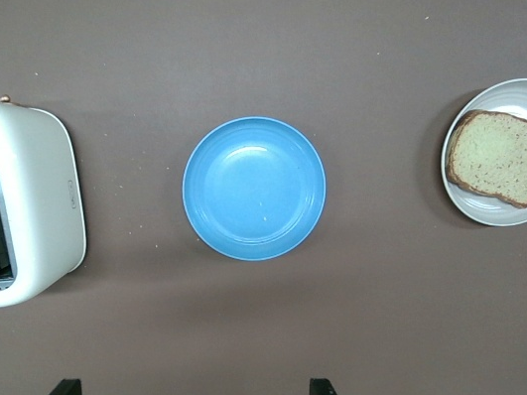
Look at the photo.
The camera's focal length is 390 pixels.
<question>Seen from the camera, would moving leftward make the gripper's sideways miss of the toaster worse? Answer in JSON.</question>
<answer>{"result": "no"}</answer>
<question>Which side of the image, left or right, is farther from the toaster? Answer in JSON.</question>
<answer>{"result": "right"}</answer>
